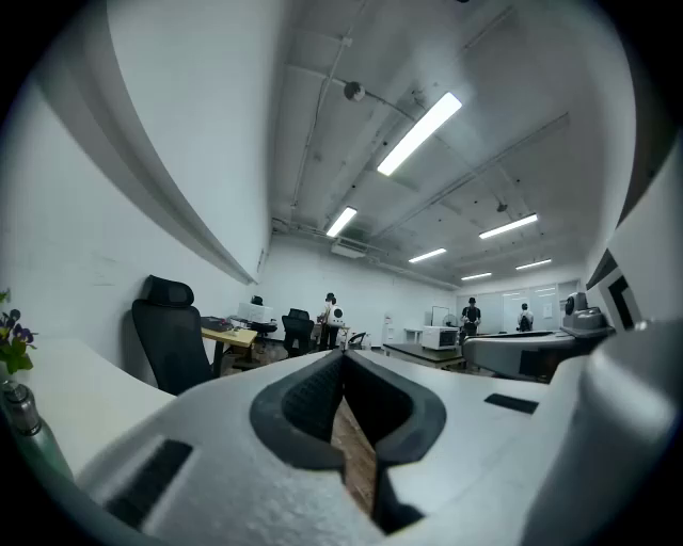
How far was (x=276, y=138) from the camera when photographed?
6.511 feet

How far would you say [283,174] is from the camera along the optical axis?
107.26 inches

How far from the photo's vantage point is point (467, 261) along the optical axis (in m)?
5.688

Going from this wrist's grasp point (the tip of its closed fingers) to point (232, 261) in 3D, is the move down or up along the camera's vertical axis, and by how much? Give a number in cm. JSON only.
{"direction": "up", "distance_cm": 18.6}

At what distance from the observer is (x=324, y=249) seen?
525.4 centimetres

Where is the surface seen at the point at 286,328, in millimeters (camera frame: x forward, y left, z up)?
(2435, 867, -925)

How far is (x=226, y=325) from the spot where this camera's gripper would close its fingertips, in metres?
1.578

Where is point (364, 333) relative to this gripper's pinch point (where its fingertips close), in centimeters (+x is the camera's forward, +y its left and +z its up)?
(361.9, -56.7, -144.3)

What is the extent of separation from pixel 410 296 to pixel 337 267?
294.1 centimetres

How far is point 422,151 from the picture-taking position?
7.024 ft

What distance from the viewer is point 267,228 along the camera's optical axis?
3.734 metres

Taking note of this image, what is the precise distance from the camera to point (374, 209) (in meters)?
3.807

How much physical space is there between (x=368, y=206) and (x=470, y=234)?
3.268m

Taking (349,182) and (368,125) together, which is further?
(349,182)

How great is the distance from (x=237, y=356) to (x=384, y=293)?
4554 mm

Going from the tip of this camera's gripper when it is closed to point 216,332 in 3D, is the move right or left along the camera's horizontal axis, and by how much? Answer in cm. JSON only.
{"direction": "left", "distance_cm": 103.8}

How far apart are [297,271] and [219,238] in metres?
3.526

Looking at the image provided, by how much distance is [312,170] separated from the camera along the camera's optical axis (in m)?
2.770

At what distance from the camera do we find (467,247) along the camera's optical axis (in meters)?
4.774

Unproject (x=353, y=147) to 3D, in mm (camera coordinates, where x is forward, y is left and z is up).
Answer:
(2254, -215, 2030)

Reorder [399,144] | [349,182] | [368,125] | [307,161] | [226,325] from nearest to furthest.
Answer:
1. [226,325]
2. [399,144]
3. [368,125]
4. [307,161]
5. [349,182]

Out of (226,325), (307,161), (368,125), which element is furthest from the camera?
(307,161)

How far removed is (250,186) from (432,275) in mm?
6638

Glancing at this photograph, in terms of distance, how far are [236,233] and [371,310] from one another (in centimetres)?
440.6

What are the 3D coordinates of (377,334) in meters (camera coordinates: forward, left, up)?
(4.875, -1.165, -2.006)

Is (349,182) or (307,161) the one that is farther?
(349,182)

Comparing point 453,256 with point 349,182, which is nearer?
point 349,182
